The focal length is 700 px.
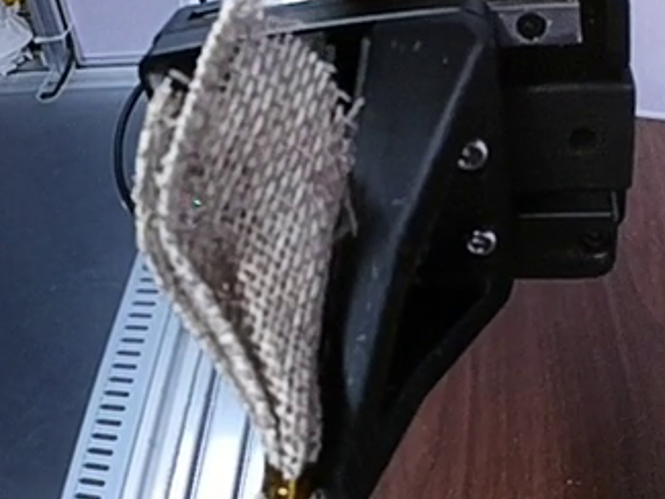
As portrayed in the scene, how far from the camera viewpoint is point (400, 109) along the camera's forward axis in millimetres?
108

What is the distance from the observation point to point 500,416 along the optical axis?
434 millimetres

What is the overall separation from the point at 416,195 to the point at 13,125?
665 mm

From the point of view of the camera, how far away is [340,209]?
0.097 m

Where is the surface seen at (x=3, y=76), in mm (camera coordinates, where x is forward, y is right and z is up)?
(723, -375, 205)

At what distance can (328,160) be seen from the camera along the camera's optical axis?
0.092 metres

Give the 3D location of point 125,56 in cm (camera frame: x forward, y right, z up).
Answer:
(70.7, -21.9, 21.1)

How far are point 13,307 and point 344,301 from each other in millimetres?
477

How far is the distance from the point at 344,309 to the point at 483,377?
0.381m

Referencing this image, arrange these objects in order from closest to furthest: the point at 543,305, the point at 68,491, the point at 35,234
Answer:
the point at 68,491 < the point at 543,305 < the point at 35,234

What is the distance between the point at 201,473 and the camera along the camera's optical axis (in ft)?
1.348

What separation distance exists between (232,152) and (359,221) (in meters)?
0.025

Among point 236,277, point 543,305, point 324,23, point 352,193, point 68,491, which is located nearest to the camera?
point 236,277

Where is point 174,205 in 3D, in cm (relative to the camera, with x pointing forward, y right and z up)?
(7.7, -1.8, 0.5)

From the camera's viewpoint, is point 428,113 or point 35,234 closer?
point 428,113

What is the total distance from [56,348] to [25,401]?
4.7 cm

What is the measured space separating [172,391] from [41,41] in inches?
17.62

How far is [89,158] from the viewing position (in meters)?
0.615

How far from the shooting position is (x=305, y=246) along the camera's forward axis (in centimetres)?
8.9

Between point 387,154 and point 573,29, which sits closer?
point 387,154

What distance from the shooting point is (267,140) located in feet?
0.279

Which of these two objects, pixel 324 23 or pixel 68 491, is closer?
pixel 324 23

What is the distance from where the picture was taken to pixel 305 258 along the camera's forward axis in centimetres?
8.9
